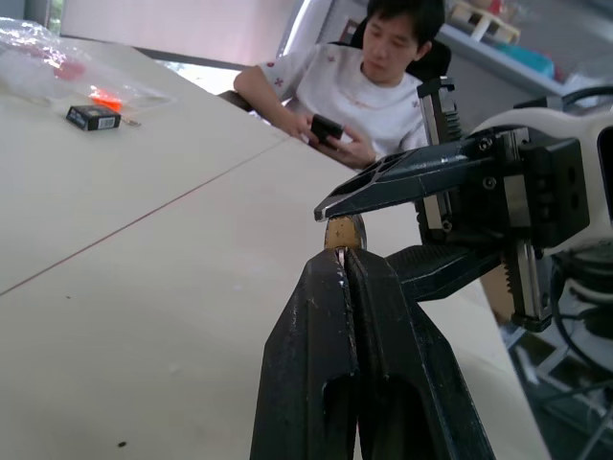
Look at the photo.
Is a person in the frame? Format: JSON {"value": true}
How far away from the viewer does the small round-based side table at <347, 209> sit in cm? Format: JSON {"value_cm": null}
